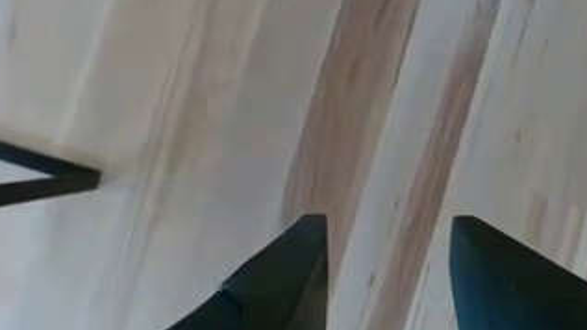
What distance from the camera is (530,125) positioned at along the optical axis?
32.8cm

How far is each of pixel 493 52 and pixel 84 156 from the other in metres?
0.248

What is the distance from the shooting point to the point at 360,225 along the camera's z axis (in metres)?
0.341

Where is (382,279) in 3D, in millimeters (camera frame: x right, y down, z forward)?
(51, 64, 338)

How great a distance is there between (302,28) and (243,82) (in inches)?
1.85

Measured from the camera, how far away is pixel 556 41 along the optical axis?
32.7 cm

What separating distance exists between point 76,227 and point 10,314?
0.065 meters

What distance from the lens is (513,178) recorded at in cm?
32.8

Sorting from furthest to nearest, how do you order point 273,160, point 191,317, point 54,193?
point 273,160
point 54,193
point 191,317

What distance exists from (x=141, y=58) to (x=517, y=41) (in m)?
0.221

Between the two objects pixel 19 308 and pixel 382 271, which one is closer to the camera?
pixel 382 271

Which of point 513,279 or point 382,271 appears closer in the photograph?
point 513,279

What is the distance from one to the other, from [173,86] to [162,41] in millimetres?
28

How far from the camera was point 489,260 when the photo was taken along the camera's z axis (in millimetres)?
84

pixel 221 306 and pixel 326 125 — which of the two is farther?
pixel 326 125

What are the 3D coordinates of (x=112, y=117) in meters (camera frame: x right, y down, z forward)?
(-0.107, -0.028, 0.366)

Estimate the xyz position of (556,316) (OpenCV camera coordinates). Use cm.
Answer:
(3.0, 1.7, 6.7)

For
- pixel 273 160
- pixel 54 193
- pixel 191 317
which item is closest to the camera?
pixel 191 317

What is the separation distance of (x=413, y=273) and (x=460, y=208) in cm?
4.5

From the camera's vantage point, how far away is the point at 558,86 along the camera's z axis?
32.6cm

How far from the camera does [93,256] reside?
14.36 inches

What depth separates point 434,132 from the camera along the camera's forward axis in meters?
0.336

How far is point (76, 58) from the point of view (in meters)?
0.371
